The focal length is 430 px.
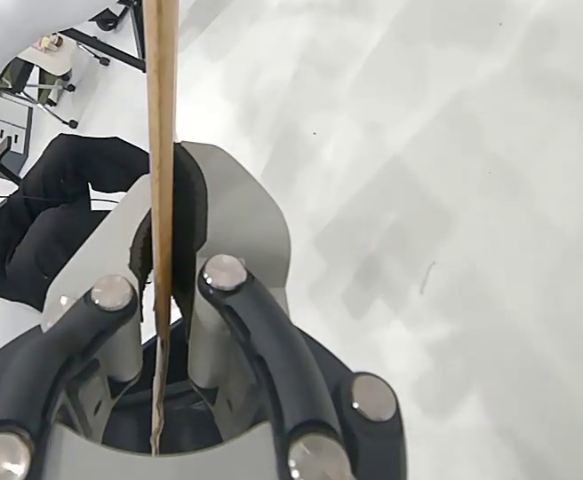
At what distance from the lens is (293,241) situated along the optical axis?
11.46 inches

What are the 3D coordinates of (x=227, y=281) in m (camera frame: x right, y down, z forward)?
(-0.013, 0.009, 0.083)

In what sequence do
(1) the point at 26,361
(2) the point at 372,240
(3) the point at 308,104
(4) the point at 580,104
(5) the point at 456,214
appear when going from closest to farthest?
(1) the point at 26,361 < (4) the point at 580,104 < (5) the point at 456,214 < (2) the point at 372,240 < (3) the point at 308,104

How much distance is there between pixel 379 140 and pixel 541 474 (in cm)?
15.9

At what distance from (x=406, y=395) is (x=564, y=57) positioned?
0.17 meters

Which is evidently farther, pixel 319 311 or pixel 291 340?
pixel 319 311

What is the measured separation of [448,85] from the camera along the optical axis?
0.779 feet

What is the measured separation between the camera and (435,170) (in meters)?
0.24

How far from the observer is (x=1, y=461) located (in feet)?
0.18

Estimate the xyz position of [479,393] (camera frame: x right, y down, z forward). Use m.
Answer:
(0.074, 0.062, 0.210)

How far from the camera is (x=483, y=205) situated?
0.22 metres

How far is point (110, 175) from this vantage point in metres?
0.90

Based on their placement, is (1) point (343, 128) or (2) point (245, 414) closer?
(2) point (245, 414)

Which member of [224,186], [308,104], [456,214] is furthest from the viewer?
[308,104]

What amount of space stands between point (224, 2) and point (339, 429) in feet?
1.41

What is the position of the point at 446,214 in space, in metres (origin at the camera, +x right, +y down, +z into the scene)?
(0.072, -0.011, 0.229)

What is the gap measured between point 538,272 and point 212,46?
327mm

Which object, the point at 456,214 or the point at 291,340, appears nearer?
the point at 291,340

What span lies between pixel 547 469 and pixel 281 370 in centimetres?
16.0

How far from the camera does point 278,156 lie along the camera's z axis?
312mm

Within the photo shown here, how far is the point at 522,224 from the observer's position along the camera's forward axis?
8.17 inches

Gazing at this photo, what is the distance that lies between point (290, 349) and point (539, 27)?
21.1 centimetres

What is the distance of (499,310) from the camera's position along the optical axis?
20.9cm
